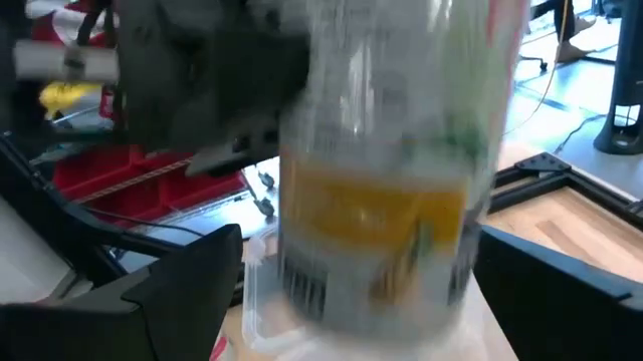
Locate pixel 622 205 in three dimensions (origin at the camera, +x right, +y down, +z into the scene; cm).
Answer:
(40.2, 3.2, 43.9)

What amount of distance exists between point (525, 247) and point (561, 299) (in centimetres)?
1.8

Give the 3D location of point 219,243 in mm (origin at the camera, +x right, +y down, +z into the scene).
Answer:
(-29, 17, 88)

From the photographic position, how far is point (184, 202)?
2.275 metres

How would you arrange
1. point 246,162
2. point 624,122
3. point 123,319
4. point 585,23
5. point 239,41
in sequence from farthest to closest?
point 585,23 → point 624,122 → point 246,162 → point 239,41 → point 123,319

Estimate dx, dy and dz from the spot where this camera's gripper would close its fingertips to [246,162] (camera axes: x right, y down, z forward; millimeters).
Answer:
(-259, -77, 896)

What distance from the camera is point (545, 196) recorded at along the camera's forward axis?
1.715ft

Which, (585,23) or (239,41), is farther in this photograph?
(585,23)

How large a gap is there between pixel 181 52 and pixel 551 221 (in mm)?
541

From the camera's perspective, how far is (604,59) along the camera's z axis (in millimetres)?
2681

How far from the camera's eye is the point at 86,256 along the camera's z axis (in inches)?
18.09

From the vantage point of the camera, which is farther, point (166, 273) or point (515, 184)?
point (515, 184)

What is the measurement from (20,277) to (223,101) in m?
3.084

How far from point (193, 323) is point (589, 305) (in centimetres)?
8.4

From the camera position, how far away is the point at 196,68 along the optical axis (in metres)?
0.109

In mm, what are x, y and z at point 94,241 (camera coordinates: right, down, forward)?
(-327, 84, 453)

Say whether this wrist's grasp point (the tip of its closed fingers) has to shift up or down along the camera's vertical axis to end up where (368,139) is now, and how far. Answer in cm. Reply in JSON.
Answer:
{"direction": "up", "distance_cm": 2.9}

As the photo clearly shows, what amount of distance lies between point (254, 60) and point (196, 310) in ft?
0.219

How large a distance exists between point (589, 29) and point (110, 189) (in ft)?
14.046

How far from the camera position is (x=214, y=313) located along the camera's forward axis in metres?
0.086

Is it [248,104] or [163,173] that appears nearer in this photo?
[248,104]

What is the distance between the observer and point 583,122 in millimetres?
2121

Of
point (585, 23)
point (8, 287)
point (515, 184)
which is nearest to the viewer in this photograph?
point (515, 184)

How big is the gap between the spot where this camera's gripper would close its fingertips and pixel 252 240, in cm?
34.4

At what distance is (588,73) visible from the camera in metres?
2.622

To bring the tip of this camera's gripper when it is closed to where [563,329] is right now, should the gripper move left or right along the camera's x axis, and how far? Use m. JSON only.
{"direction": "right", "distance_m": 0.040}

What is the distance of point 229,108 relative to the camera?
0.101 metres
